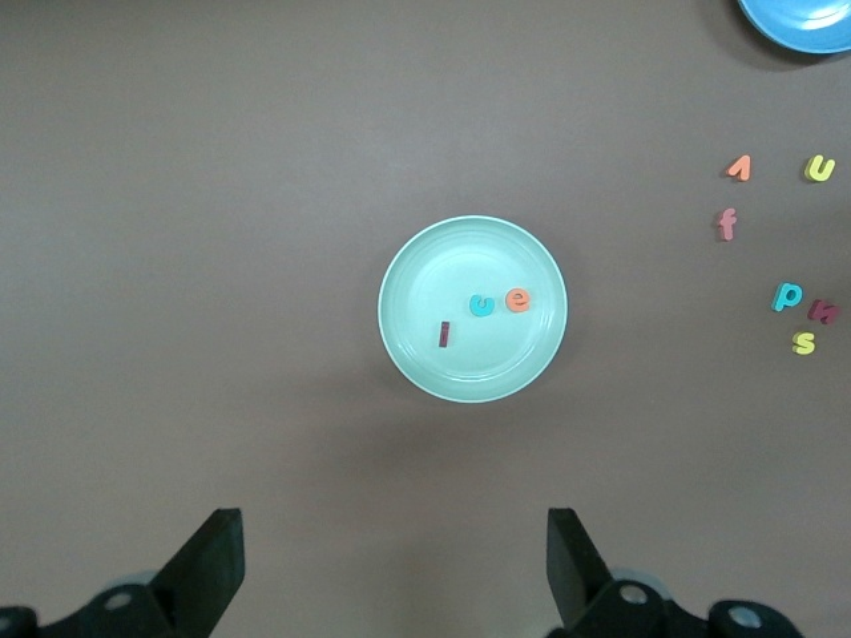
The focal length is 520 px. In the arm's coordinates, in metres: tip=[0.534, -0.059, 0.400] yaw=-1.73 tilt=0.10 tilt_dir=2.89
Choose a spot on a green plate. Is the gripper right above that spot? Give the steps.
Green plate: pixel (415, 266)
Where the gripper would land: (423, 314)
Gap right in the picture ~ -0.007 m
Gap up in the picture ~ 0.052 m
Picture right, in the arm's axes = (cos(yaw), sin(yaw)) = (cos(-1.73), sin(-1.73)) = (-0.159, -0.987)
Picture up, in the arm's axes = (-sin(yaw), cos(yaw)) = (0.987, -0.159)
Move = gap right * picture right + gap up * picture up = -0.007 * (-0.159, -0.987) + 0.052 * (0.987, -0.159) = (0.052, -0.001) m
Target = tip + move = (0.534, -0.059) + (0.052, -0.001) = (0.586, -0.060) m
Distance to move = sqrt(0.052**2 + (-0.001)**2) = 0.052 m
Lined up (within 0.02 m)? 0.052 >= 0.02, so no
